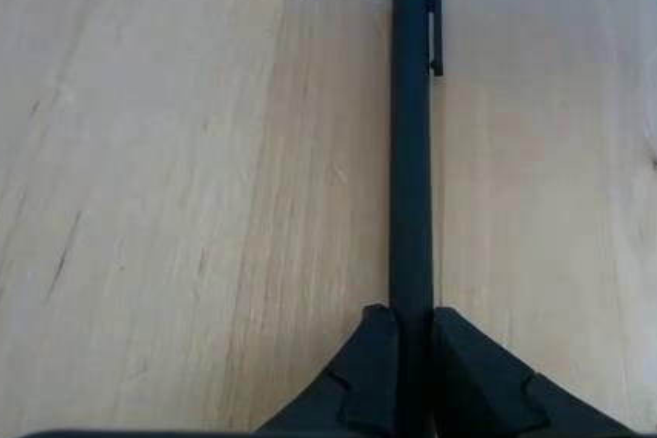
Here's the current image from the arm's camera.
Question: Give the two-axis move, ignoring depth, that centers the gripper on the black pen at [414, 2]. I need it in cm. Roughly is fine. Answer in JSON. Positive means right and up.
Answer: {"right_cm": 0, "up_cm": 7}

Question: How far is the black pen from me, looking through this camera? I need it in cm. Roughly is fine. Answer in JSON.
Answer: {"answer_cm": 12}

